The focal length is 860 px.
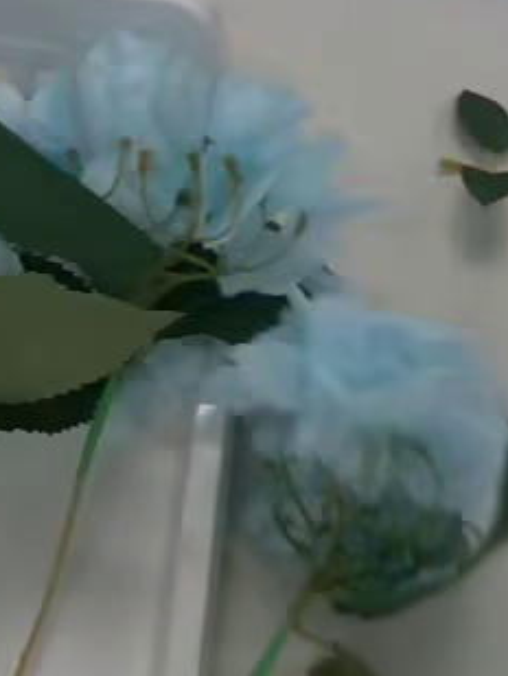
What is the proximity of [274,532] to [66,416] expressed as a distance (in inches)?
3.93

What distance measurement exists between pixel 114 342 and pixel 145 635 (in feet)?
0.435

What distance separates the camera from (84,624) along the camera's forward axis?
0.323 m

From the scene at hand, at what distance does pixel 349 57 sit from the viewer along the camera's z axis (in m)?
0.485

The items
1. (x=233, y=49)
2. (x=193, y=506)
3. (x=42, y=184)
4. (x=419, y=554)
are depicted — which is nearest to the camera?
(x=42, y=184)

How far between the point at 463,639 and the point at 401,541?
0.094 meters

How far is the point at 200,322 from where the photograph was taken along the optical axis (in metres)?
0.288

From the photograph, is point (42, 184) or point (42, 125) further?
point (42, 125)

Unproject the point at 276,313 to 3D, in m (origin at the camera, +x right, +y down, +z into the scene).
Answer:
(0.007, -0.008, 0.295)

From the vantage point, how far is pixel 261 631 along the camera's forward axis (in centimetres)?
34.2

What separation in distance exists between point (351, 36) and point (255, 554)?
29.0 centimetres

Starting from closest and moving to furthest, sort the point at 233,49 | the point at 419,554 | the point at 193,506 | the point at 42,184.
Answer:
the point at 42,184
the point at 419,554
the point at 193,506
the point at 233,49

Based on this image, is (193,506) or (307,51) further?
(307,51)

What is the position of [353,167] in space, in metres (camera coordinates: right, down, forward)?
(0.048, -0.084, 0.453)

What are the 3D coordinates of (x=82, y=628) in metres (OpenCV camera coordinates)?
(-0.067, 0.114, 0.322)

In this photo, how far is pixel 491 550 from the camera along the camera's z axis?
14.56 inches

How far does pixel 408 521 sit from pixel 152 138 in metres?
0.148

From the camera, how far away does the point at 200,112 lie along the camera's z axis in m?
0.291

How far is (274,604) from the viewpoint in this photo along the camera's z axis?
347 mm

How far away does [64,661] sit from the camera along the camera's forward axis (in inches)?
12.43

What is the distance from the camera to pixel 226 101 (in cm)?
29.5

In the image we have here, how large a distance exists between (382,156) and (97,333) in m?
0.245

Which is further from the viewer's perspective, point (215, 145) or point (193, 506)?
point (193, 506)
